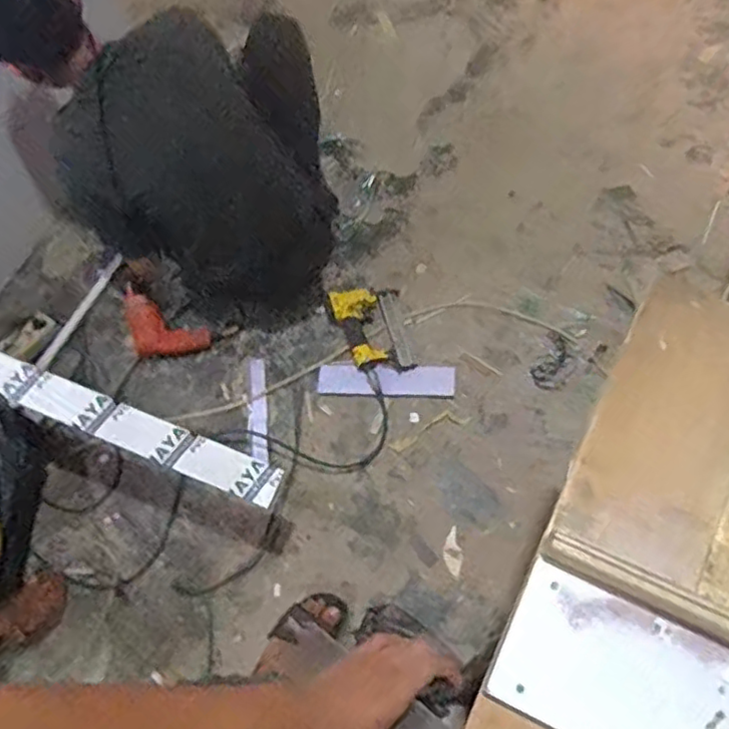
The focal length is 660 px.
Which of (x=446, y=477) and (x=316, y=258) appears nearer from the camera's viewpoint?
(x=446, y=477)

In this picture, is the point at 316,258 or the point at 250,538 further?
the point at 316,258

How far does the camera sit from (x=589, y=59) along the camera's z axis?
1733 mm

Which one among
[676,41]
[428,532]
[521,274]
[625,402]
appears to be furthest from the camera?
[676,41]

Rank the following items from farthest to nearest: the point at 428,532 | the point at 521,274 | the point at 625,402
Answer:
the point at 521,274, the point at 428,532, the point at 625,402

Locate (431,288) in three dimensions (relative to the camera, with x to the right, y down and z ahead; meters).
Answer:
(0.159, -0.179, 1.552)

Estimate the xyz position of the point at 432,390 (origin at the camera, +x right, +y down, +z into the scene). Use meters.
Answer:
(0.151, 0.058, 1.447)

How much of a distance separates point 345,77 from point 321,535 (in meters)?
1.207

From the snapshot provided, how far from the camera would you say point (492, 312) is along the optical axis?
1.515 metres

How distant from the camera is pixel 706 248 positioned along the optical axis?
1.511 metres

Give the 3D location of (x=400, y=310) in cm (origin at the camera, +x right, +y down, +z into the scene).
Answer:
(8.4, -12.5, 152.5)

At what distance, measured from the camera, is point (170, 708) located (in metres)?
0.470

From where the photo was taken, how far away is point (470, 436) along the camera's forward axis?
55.64 inches

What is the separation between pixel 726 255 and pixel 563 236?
373 mm

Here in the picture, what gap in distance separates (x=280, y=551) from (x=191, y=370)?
0.466 m

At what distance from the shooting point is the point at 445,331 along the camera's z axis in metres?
1.507

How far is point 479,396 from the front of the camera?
1.442 metres

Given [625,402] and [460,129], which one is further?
[460,129]

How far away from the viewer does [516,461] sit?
1.373 m

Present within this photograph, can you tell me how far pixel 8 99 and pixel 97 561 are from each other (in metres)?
0.946

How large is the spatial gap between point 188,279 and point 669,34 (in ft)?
4.521

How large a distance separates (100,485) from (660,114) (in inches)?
62.87

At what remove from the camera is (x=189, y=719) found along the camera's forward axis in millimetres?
474
